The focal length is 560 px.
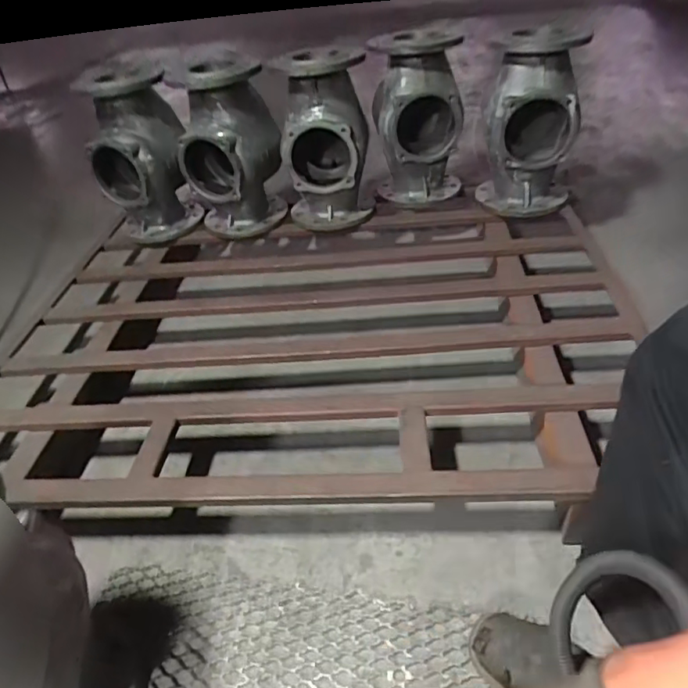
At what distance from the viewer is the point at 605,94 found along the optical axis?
237.8 centimetres

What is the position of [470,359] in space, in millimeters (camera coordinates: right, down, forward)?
(248, 30, 1094)

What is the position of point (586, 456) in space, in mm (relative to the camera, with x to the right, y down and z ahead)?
(336, 156, 772)

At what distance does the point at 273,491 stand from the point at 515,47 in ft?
3.03

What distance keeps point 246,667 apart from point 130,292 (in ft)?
2.99

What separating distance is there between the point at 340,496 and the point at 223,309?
571mm

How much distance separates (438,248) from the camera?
1.27 m

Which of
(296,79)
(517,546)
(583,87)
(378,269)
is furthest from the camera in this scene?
(583,87)

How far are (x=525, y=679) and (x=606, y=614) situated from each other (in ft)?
0.37

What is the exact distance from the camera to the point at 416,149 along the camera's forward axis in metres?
1.36

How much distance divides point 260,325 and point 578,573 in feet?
2.92

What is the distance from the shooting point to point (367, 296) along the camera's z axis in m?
1.17

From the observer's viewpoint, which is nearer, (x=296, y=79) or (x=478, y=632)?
(x=478, y=632)

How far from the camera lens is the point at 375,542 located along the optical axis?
821 millimetres

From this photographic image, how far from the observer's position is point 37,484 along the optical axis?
81.1cm

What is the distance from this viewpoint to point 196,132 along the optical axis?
1243 mm

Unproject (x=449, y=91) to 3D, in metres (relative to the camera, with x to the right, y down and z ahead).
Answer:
(0.230, -0.552, 1.221)

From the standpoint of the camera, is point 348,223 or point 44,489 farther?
point 348,223

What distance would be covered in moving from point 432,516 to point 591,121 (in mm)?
1965

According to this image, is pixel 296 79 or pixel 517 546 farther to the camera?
pixel 296 79

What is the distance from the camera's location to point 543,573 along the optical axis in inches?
30.22

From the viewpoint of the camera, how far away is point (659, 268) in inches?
50.58

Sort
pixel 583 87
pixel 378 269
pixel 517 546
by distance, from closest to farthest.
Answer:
pixel 517 546 < pixel 378 269 < pixel 583 87
